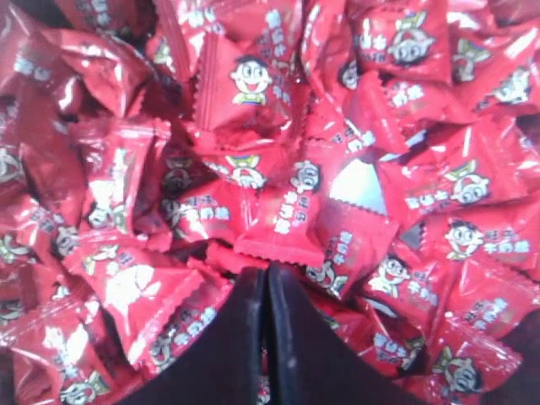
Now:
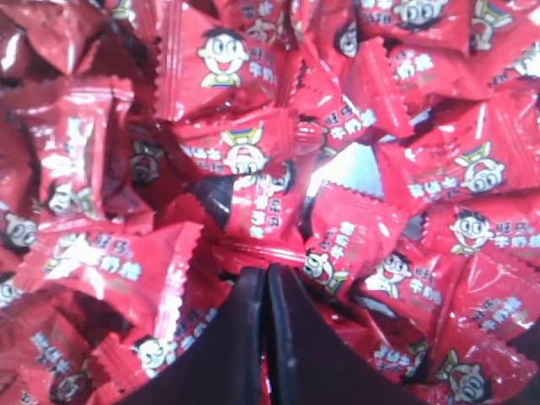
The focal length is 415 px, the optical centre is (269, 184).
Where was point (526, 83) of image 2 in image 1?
[505, 109]
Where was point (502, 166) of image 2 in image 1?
[486, 180]
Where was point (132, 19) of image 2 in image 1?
[169, 64]
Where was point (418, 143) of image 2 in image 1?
[414, 161]
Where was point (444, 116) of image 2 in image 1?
[435, 138]
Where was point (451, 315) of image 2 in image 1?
[446, 315]
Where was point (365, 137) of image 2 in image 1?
[367, 155]
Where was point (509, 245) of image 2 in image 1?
[496, 251]
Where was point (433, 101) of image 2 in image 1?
[425, 125]
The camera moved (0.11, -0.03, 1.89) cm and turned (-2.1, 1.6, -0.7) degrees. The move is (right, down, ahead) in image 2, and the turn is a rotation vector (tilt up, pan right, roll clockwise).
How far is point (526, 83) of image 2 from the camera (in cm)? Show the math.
Same point in image 1: (505, 109)
Lens distortion: small
Without the rotation = (505, 109) rotated by (2.1, -1.6, 0.7) degrees = (492, 97)
Parallax in x = 492 − 526 = -34 px
Pixels from centre = 492 − 269 = 223 px
Depth = (focal length × move right − pixels from centre × move ahead) ÷ parallax = (415 × 0.11 − 223 × 1.89) ÷ (-34) = (45.65 − 421.47) ÷ (-34) = -375.82 ÷ (-34) = 11.1 cm
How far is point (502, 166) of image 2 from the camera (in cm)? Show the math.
Same point in image 1: (486, 180)
Lens distortion: small
Without the rotation = (486, 180) rotated by (2.1, -1.6, 0.7) degrees = (472, 167)
Parallax in x = 472 − 502 = -30 px
Pixels from centre = 472 − 269 = 203 px
Depth = (focal length × move right − pixels from centre × move ahead) ÷ parallax = (415 × 0.11 − 203 × 1.89) ÷ (-30) = (45.65 − 383.67) ÷ (-30) = -338.02 ÷ (-30) = 11.3 cm
